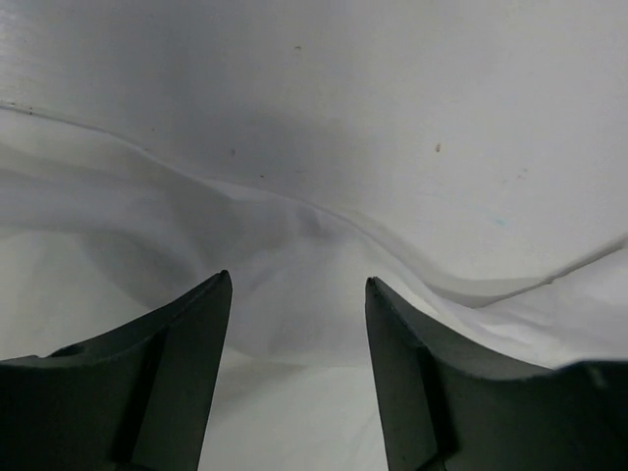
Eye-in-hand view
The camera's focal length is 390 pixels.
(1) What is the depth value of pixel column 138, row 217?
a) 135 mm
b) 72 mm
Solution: a
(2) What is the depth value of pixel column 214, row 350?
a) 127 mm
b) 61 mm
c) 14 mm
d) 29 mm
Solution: a
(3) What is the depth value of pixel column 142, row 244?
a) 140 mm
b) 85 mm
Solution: a
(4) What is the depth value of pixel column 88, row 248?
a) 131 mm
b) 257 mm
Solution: a
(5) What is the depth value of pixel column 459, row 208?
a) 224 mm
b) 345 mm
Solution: a
